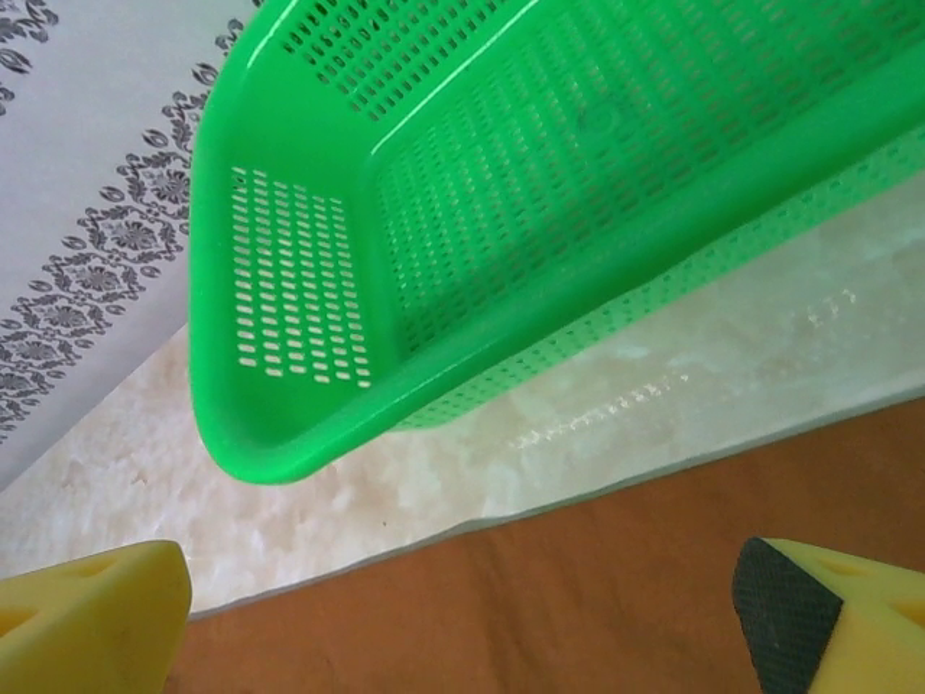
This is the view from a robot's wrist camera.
- What's the move from fingertips to the green basket @ 448,191, per gripper axis?
- left by 0.3 inches, up by 0.6 inches, forward by 10.0 inches
- Homework: given the wrist camera view, must the robot's hand move up or down to point directly at the brown cloth @ 601,593?
A. up
B. down
- B
- Should the hand be moved left or right to match up with the brown cloth @ 601,593?
A. left
B. right
- B
- how far do the fingers have to go forward to get to the brown cloth @ 601,593
A. 3.2 inches
B. 5.6 inches
- A
